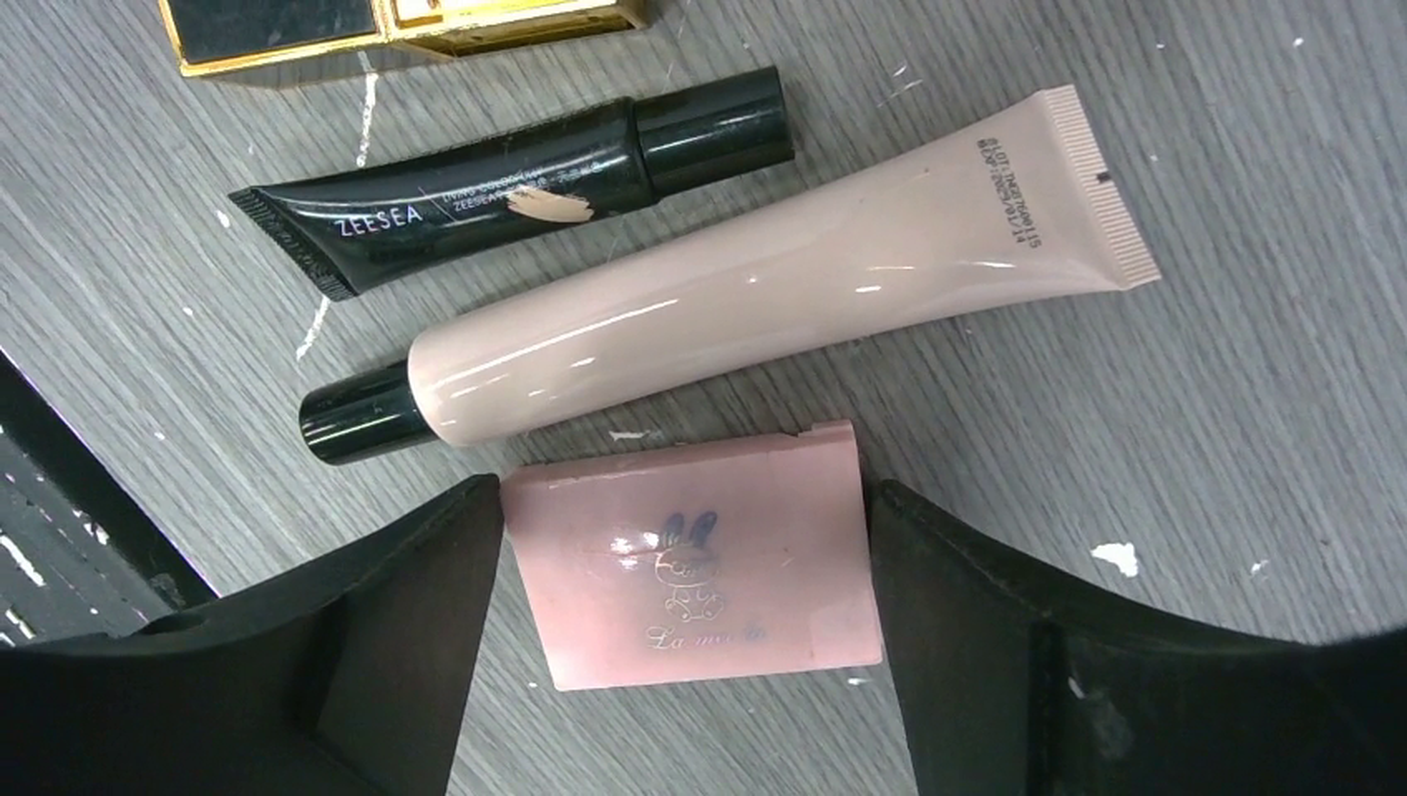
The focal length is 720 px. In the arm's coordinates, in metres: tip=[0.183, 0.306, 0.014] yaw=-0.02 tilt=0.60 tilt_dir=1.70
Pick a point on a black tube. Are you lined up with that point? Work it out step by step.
Black tube: at (389, 219)
Spot straight below the gripper: (680, 493)
Error right in the image ≈ -0.048 m
Error up in the image ≈ 0.055 m
Image right, in the arm's axes = (cos(yaw), sin(yaw)) = (cos(-0.02), sin(-0.02)) = (1.000, -0.020)
Image up, in the arm's axes = (-sin(yaw), cos(yaw)) = (0.020, 1.000)
Move = error right * image right + error up * image up = -0.048 * (1.000, -0.020) + 0.055 * (0.020, 1.000) = (-0.047, 0.056) m
New position = tip + move = (0.183, 0.306) + (-0.047, 0.056) = (0.136, 0.362) m
Length of the move = sqrt((-0.047)^2 + 0.056^2) = 0.073 m
Lined up (within 0.02 m)? 0.073 >= 0.02, so no
